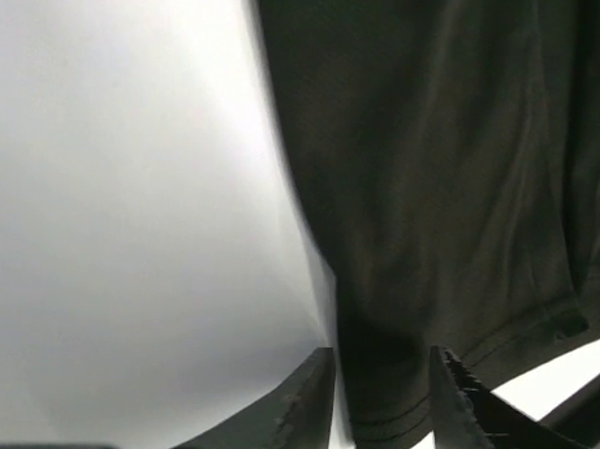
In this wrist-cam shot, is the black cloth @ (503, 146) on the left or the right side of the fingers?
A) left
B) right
B
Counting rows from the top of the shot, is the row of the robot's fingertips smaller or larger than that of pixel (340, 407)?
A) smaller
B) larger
A
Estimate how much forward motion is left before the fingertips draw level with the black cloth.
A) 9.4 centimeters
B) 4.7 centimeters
B
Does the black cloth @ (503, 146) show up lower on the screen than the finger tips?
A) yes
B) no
B
